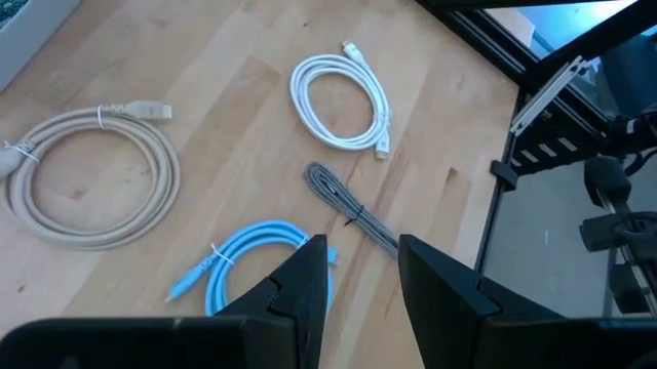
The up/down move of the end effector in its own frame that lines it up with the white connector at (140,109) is 1.6 centimetres up.
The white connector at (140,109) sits 33.8 centimetres from the camera.
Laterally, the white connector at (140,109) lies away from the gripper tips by 20.6 centimetres left.
